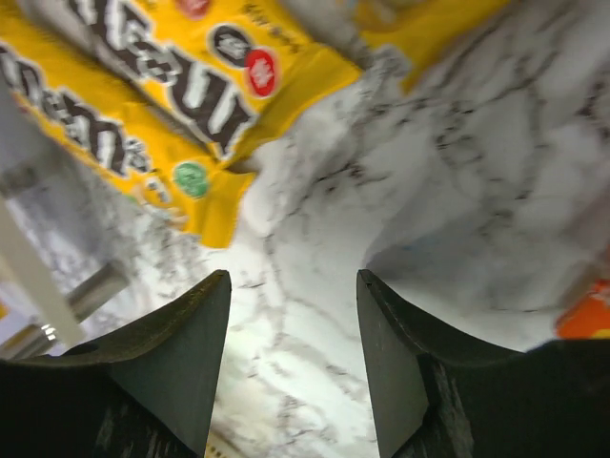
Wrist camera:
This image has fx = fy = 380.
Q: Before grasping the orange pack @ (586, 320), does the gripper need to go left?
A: no
